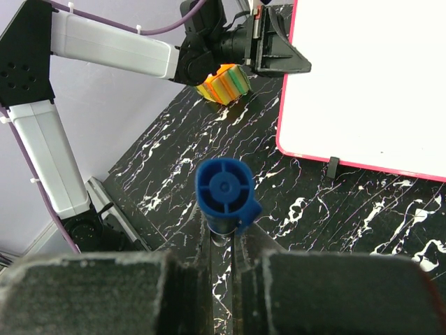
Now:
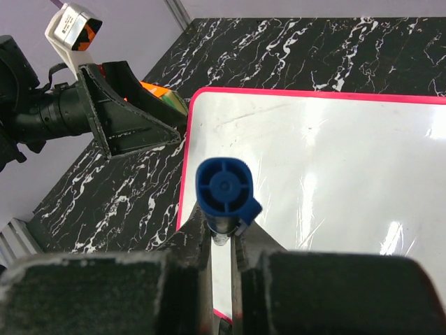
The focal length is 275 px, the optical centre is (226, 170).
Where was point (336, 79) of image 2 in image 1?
hidden
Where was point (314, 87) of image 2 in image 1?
hidden
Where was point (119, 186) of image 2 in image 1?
[184, 150]
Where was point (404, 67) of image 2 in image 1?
out of view
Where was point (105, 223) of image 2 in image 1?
[170, 180]
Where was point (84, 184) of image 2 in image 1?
[153, 149]
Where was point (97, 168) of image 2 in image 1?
[164, 136]
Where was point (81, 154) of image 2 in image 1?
[150, 125]
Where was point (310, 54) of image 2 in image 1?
hidden
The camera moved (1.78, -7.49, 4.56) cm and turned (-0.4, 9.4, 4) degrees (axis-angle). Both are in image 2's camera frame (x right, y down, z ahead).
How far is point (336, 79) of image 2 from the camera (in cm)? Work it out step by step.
Match in image 1: hidden, so can't triangulate
Estimated depth ~ 48.9 cm
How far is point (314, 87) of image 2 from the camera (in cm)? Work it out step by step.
Match in image 1: hidden, so can't triangulate
Estimated depth ~ 50.0 cm
